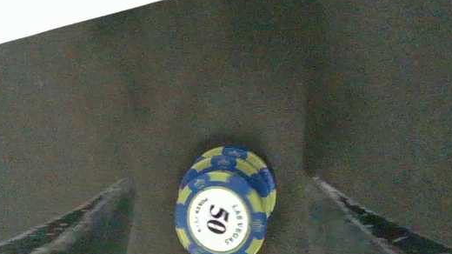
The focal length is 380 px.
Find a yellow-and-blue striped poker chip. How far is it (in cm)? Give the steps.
Location: (219, 211)
Endpoints: (176, 219), (267, 219)
Span in pixels = 267 − 176 = 91 px
Actual span ≈ 3.8 cm
Distance = focal length × actual span / span in pixels = 380 × 3.8 / 91 = 15.9 cm
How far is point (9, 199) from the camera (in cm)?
19.1
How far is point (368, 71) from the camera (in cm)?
14.5
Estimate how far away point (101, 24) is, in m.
0.162
